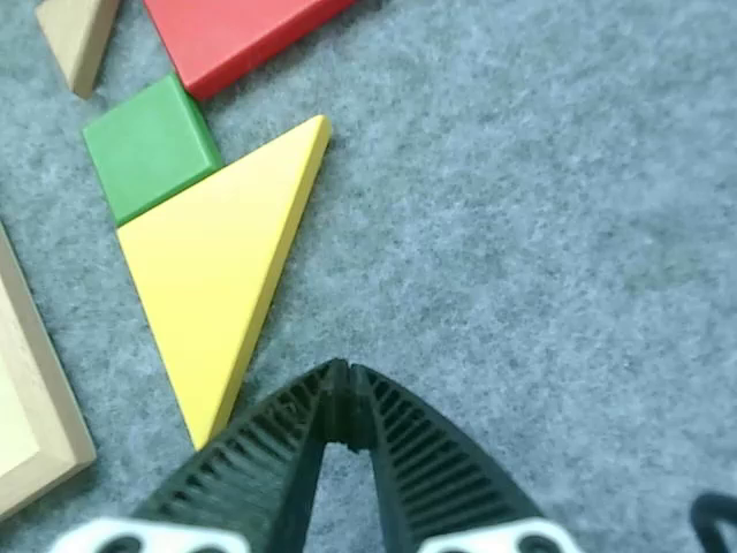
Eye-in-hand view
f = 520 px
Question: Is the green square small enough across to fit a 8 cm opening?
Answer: yes

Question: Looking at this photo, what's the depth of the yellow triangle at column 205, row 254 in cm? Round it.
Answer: 14

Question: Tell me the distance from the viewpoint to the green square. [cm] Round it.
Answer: 15

